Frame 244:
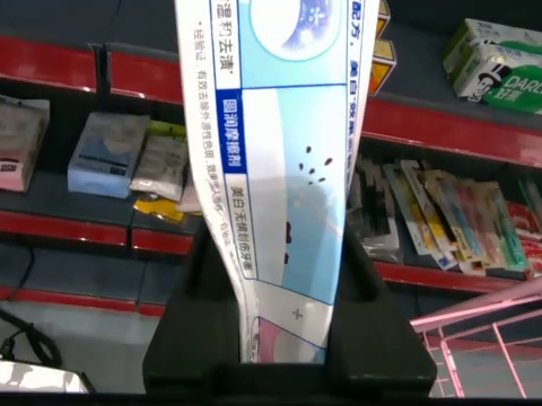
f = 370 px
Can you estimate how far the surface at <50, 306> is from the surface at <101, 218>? approx. 0.549 m
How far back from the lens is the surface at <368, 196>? approx. 0.844 m
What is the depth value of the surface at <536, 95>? approx. 0.459 m
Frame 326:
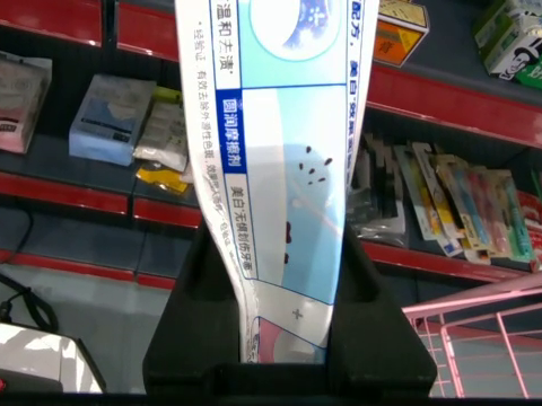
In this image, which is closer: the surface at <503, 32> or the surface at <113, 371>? the surface at <503, 32>
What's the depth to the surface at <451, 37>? approx. 0.442 m
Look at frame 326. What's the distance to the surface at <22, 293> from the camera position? approx. 0.991 m
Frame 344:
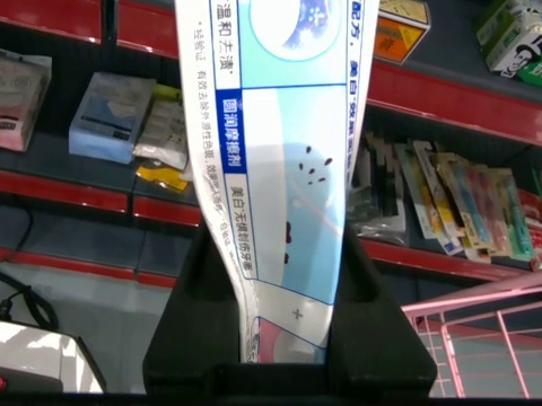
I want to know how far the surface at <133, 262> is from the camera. approx. 1.045 m
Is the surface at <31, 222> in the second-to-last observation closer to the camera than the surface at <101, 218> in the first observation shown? no
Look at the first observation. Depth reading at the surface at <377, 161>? approx. 0.918 m
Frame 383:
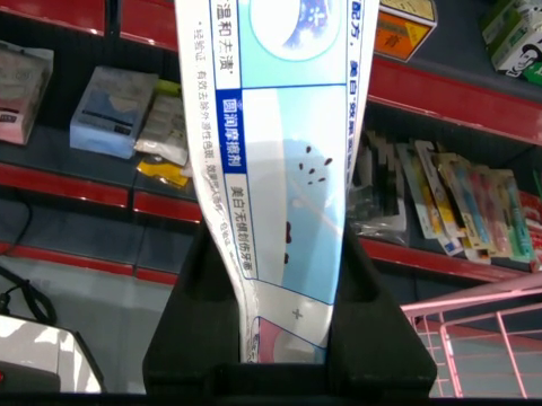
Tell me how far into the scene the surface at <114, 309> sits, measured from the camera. approx. 1.072 m
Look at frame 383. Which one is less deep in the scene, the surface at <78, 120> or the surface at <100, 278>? the surface at <78, 120>
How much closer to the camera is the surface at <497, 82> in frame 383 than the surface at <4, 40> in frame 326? 0.325 m
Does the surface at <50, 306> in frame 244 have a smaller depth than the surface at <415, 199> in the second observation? no
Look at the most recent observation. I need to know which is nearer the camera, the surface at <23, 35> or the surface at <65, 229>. the surface at <23, 35>
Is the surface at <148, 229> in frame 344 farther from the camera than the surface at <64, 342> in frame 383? yes
